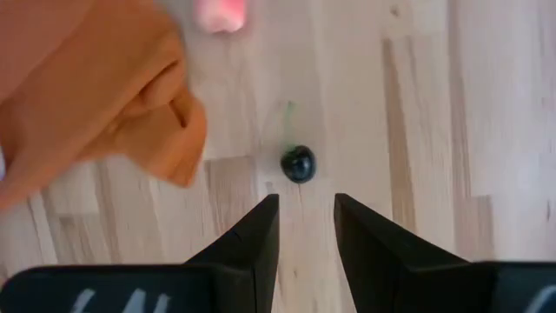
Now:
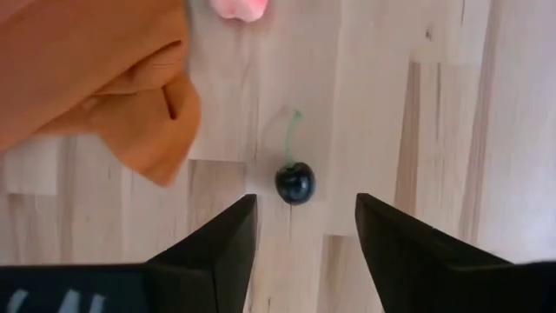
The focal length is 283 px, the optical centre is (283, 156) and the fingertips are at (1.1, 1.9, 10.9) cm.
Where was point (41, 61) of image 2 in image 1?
[66, 100]
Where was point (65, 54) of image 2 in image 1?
[84, 90]
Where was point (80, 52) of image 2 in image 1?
[96, 86]
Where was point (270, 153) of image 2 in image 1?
[272, 142]
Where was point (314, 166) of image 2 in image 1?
[313, 147]
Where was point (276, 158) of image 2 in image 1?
[278, 146]
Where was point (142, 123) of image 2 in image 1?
[159, 136]
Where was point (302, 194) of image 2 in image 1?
[306, 173]
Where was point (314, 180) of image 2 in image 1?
[315, 159]
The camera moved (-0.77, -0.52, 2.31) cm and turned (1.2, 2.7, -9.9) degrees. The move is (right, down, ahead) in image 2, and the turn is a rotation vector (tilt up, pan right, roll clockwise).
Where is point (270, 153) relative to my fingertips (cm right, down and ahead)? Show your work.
In image 1: (272, 142)
Lens distortion: small
With the camera's turn undone = (272, 142) rotated by (-1.2, -2.7, 9.9) degrees = (261, 145)
Disparity in x = 261 - 270 = -9 px, too small to triangulate
Depth by eye ~ 18.1 cm
Right of the camera = (x - centre x) * depth / focal length = (270 - 283) * 18.1 / 283 = -0.8 cm
Down from the camera = (y - centre y) * depth / focal length = (153 - 156) * 18.1 / 283 = -0.2 cm
Offset = (right, down, depth) - fingertips = (-0.8, -0.2, 18.1) - (1.1, 1.9, 10.9) = (-1.9, -2.1, 7.2) cm
Between the fingers? no
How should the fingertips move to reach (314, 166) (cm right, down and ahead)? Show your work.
In image 1: (313, 147)
Lens distortion: small
With the camera's turn undone = (313, 147) rotated by (-1.2, -2.7, 9.9) degrees = (300, 157)
Disparity in x = 300 - 314 = -14 px
Pixels from centre = 300 - 283 = 17 px
Depth = (focal length * move right - pixels from centre * move ahead) / disparity = (283 * (-0.77) - 17 * 2.31) / (-14) = (-217.91 - 39.27) / (-14) = -257.18 / (-14) = 18.4 cm
Right of the camera = (x - centre x) * depth / focal length = (314 - 283) * 18.4 / 283 = 2.0 cm
Down from the camera = (y - centre y) * depth / focal length = (166 - 156) * 18.4 / 283 = 0.7 cm
Offset = (right, down, depth) - fingertips = (2.0, 0.7, 18.4) - (1.1, 1.9, 10.9) = (0.9, -1.2, 7.5) cm
Between the fingers? no
